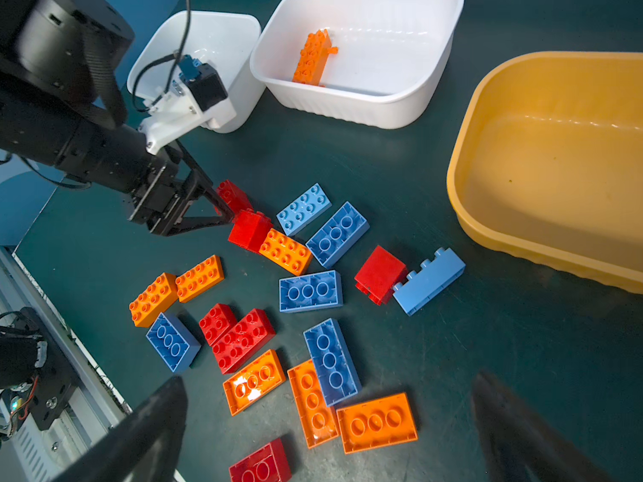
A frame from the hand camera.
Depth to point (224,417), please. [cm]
Approximately 31.1 centimeters.
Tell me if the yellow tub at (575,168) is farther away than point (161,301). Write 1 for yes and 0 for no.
0
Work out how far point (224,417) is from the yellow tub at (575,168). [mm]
I get 422 millimeters.
